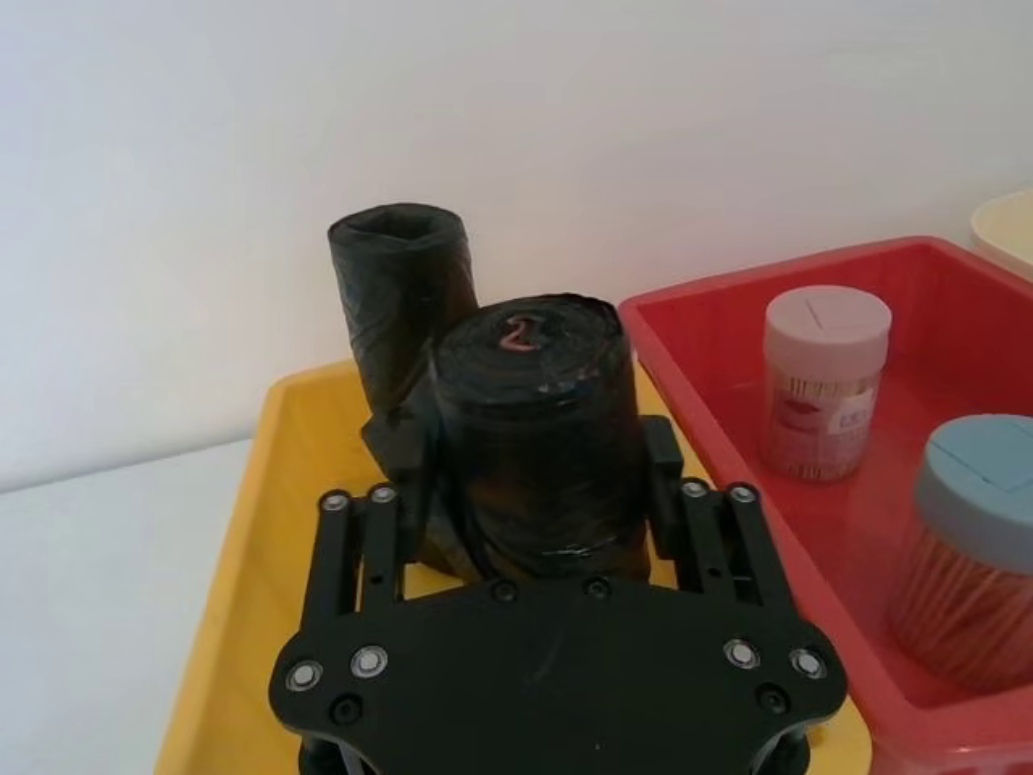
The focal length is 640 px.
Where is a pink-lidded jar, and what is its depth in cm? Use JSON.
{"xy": [827, 331], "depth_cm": 26.6}
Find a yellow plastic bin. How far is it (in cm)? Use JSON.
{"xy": [307, 452], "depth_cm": 34.4}
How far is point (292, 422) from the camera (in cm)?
34.1
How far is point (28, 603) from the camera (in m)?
0.339
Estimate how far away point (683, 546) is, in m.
0.148
